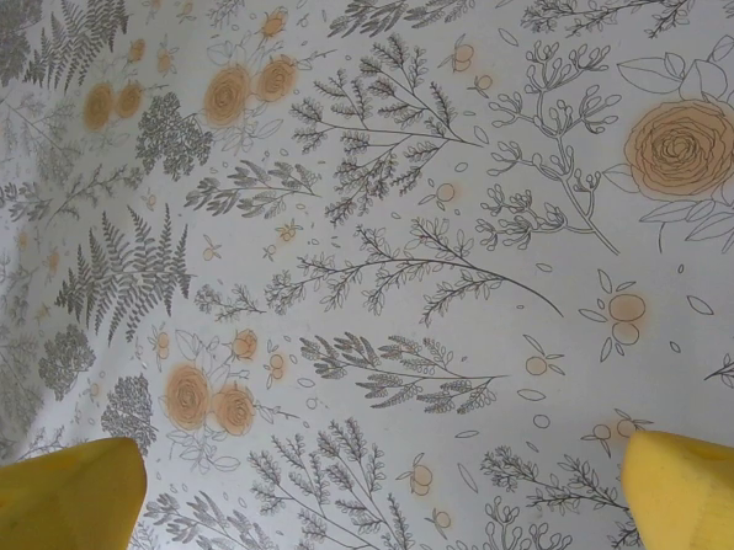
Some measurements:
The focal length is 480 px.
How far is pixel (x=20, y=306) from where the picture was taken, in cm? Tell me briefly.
Measured from the camera, pixel (x=20, y=306) is 42 centimeters away.
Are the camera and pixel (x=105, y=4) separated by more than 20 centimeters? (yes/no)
Yes
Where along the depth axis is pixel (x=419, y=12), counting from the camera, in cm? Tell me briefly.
In camera coordinates, pixel (x=419, y=12) has a depth of 25 centimeters.
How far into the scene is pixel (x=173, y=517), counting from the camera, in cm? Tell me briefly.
Pixel (x=173, y=517) has a depth from the camera of 30 centimeters.
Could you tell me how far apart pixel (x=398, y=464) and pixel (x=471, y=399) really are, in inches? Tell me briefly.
Measured point to point, pixel (x=398, y=464) and pixel (x=471, y=399) are 2 inches apart.
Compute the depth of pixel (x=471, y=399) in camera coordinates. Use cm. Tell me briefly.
In camera coordinates, pixel (x=471, y=399) has a depth of 21 centimeters.
